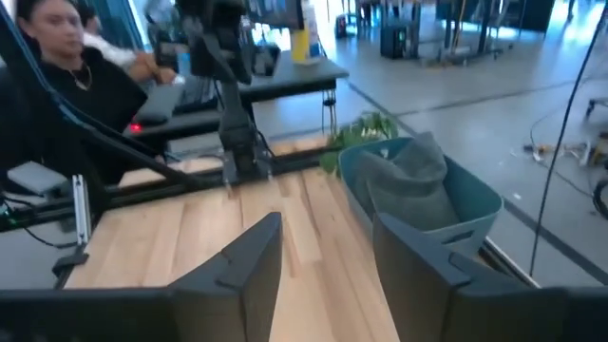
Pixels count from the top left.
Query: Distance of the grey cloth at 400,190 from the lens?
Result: 50.6 cm
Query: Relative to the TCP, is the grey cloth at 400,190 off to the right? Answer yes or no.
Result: yes
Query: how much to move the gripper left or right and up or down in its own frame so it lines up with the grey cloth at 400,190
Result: right: 15.0 cm / down: 14.9 cm
